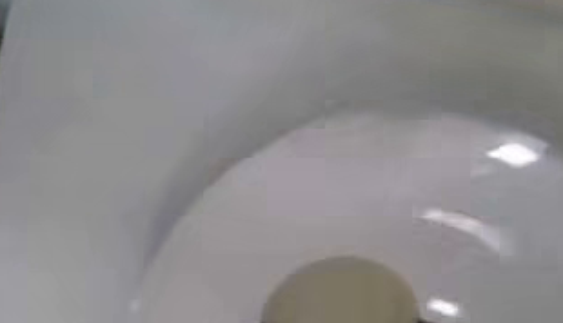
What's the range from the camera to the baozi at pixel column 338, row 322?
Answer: Estimated at 21.7 cm.
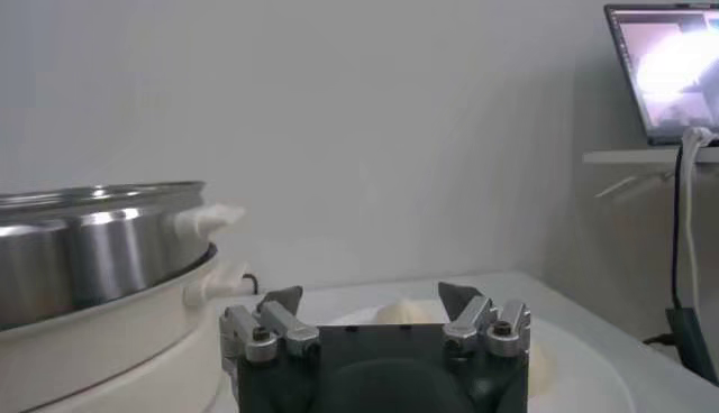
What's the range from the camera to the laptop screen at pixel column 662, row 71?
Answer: Estimated at 60.5 cm.
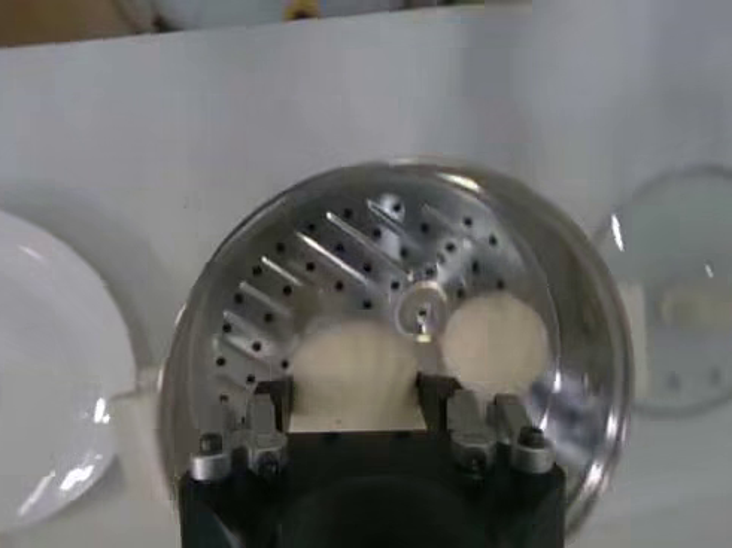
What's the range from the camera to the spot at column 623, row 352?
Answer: Estimated at 32.3 cm.
